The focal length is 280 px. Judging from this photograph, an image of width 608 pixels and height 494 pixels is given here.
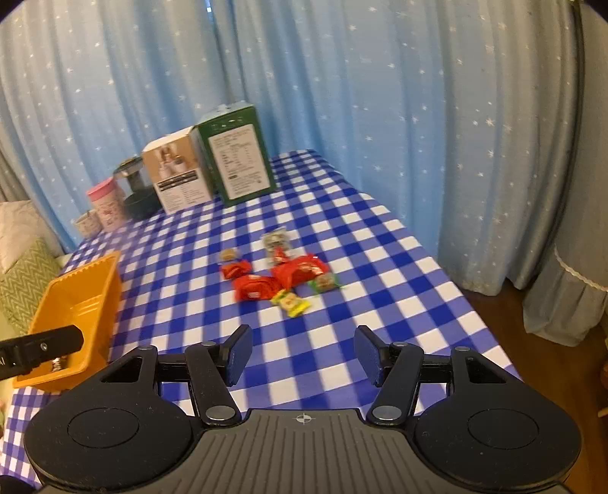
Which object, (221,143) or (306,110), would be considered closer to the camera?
(221,143)

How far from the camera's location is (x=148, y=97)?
73.3 centimetres

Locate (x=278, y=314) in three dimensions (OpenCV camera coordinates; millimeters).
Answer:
(-32, 65, 360)

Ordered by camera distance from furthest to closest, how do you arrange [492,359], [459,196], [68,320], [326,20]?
[459,196]
[326,20]
[68,320]
[492,359]

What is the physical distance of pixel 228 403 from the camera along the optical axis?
0.061 meters

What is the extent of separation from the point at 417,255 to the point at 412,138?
25.43 inches

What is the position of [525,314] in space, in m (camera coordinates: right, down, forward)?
(1.030, 0.239, 1.007)

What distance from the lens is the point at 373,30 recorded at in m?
0.601

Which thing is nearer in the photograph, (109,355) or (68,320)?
(109,355)

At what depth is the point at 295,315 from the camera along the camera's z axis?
1.139 feet

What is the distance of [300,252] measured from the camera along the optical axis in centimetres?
44.7

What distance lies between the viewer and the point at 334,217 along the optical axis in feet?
1.654

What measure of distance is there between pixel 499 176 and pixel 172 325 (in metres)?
1.066

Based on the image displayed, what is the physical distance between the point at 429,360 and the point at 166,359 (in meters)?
0.088

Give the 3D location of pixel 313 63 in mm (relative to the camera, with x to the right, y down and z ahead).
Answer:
(29, -593, 695)

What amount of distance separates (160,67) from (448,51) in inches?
36.74

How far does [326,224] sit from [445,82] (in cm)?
69.5

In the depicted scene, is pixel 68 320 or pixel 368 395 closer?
pixel 368 395

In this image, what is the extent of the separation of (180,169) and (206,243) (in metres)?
0.236

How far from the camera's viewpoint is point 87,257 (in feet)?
2.009

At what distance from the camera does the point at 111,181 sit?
0.662 m

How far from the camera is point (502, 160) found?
766 millimetres

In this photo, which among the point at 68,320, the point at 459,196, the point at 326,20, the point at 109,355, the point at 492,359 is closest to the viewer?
the point at 492,359
